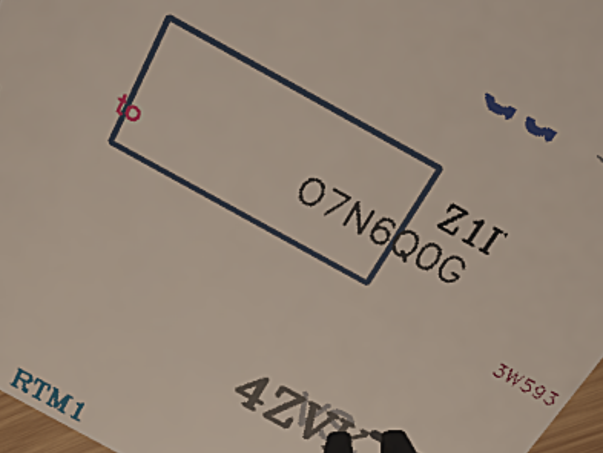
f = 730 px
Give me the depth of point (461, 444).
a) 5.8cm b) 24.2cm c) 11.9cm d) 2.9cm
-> b) 24.2cm
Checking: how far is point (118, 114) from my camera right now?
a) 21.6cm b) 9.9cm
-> a) 21.6cm
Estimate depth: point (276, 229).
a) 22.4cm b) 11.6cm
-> a) 22.4cm
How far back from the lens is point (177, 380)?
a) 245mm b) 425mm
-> a) 245mm
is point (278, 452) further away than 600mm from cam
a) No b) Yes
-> a) No
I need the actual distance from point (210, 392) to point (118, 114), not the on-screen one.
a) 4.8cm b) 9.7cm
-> b) 9.7cm
